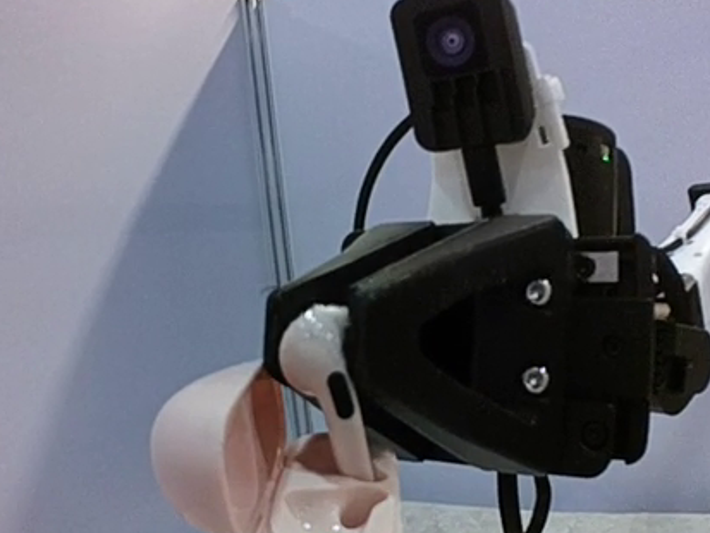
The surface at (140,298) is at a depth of 30 inches.
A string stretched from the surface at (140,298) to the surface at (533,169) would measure 27 inches.
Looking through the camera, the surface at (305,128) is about 40 inches away.
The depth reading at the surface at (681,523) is 26 inches.
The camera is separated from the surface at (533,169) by 7 inches.
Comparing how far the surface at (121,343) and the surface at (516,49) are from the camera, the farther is the surface at (121,343).
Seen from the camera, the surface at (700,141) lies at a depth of 28 inches.
